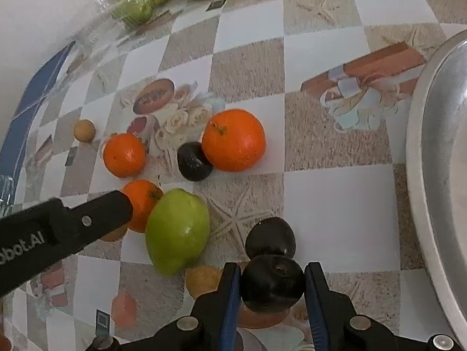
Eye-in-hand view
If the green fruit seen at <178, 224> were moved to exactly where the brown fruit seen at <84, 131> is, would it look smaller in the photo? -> Yes.
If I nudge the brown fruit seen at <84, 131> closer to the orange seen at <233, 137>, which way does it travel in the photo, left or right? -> Right.
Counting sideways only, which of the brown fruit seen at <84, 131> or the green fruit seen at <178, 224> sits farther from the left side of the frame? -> The green fruit.
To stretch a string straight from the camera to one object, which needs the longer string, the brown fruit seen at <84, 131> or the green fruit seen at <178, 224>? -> The brown fruit.
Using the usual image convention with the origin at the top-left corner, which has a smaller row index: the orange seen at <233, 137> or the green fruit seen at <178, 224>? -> The orange.
